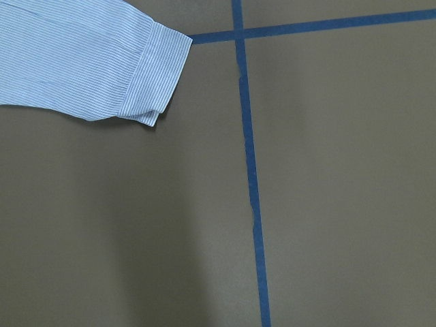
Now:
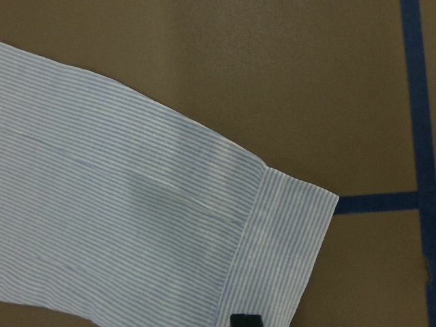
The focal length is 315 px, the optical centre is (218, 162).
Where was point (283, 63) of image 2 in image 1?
out of view
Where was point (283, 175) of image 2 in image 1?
[162, 26]
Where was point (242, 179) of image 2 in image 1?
[141, 28]
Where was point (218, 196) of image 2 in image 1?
[127, 37]
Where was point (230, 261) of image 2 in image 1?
[133, 72]
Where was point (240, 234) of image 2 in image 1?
[139, 58]
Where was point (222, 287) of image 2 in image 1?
[128, 85]
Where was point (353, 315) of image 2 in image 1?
[200, 100]
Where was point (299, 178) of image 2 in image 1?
[171, 28]
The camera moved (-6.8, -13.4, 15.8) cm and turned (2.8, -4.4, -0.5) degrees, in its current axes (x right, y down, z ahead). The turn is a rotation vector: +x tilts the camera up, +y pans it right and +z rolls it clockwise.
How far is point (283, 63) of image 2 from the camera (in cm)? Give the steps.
In image 1: out of view, so can't triangulate
Estimated depth ≈ 18.0 cm
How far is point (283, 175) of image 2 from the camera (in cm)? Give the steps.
In image 1: (162, 26)
Lens distortion: small
Without the rotation = (162, 26) rotated by (-2.8, 4.4, 0.5) degrees = (189, 45)
Disparity in y = 45 − 175 = -130 px
Pixels from centre = 45 − 162 = -117 px
Depth = (focal length × move down − pixels from centre × move ahead) ÷ disparity = (315 × (-13.4) − (-117) × 15.8) ÷ (-130) = (-4221 − (-1848.6)) ÷ (-130) = -2372.4 ÷ (-130) = 18.2 cm
